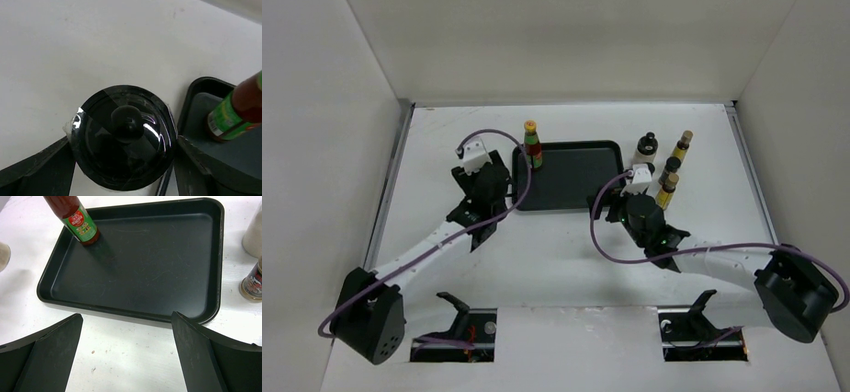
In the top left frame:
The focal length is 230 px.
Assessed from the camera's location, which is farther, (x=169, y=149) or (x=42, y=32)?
(x=42, y=32)

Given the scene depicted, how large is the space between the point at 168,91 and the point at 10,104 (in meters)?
0.24

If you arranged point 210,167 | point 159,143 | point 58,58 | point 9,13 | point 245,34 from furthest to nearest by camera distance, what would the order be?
point 245,34 > point 9,13 > point 58,58 > point 159,143 > point 210,167

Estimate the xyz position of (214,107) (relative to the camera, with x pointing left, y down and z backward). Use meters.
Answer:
(-0.132, 0.015, -0.370)

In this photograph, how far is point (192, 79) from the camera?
1.277 feet

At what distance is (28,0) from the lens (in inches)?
16.72

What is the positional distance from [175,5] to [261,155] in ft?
1.02

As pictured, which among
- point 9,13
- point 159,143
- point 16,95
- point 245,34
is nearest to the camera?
point 159,143

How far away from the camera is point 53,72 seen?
0.36 meters

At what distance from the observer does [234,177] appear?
7.7 cm

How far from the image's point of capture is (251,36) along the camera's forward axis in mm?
452

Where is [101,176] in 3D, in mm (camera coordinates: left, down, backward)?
(16, 42, -123)

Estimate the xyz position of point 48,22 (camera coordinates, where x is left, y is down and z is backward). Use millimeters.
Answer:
(141, -129, -407)

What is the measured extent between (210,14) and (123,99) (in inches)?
15.80

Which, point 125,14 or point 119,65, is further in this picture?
point 125,14

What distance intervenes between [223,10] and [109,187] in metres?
0.46

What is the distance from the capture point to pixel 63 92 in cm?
35.0

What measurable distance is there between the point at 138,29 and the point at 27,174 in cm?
37.5

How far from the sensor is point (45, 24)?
1.324 ft

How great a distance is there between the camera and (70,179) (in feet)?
0.43

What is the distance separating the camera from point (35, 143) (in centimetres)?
31.0
